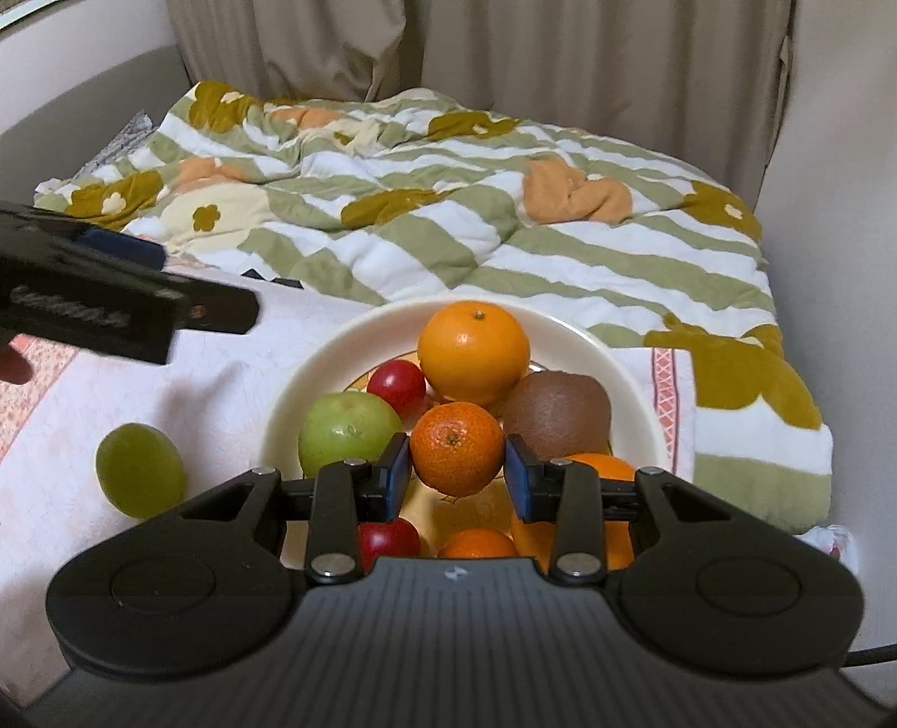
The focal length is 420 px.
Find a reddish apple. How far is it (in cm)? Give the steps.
Pixel: (400, 382)
Endpoints: (378, 368), (422, 402)
Size in pixels = √((422 - 378)² + (402 - 368)²) = 56 px
Actual size ≈ 2.9 cm
Depth = focal length · actual size / size in pixels = 420 · 2.9 / 56 = 21.8 cm
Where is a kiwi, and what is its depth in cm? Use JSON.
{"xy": [559, 413], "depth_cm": 18.5}
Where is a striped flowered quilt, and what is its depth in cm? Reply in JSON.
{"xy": [412, 193], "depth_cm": 72.5}
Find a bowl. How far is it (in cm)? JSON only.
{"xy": [387, 332], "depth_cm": 24.5}
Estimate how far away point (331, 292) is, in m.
0.54
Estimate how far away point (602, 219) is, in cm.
69.6
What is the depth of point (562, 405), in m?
0.19
